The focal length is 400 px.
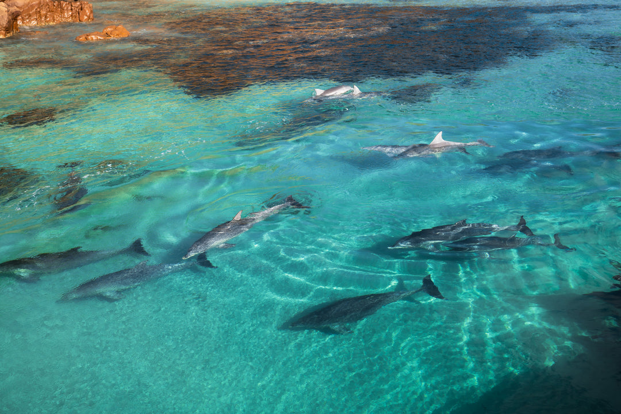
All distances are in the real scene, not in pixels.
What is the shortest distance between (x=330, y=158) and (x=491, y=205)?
3.73 metres

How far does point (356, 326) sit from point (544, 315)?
237 cm

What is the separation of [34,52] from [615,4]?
33977mm

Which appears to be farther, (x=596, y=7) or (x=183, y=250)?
(x=596, y=7)

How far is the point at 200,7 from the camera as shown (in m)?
33.3

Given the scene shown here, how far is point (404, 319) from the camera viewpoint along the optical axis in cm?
520

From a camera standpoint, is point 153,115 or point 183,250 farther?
point 153,115

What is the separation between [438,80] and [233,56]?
9.36m

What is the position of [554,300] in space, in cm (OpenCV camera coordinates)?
(322, 124, 534)

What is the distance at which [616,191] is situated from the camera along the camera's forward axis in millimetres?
7695

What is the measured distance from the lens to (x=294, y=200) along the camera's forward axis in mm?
7766

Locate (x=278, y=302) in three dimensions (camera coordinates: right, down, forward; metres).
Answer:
(-0.44, 1.31, 5.57)

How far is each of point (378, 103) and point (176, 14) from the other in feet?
78.2

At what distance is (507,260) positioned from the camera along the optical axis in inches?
240

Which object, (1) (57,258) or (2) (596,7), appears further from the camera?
(2) (596,7)

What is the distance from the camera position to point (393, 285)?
5711 mm

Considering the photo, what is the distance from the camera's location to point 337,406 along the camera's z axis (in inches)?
167

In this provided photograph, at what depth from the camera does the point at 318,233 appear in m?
6.92

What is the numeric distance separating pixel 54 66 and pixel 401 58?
14893mm

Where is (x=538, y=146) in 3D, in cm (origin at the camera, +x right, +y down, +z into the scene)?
(538, -142, 953)

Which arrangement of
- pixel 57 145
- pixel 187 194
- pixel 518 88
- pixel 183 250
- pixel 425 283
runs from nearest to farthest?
pixel 425 283 < pixel 183 250 < pixel 187 194 < pixel 57 145 < pixel 518 88

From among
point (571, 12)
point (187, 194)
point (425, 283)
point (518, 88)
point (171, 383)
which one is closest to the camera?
point (171, 383)

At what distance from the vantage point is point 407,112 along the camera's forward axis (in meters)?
12.0
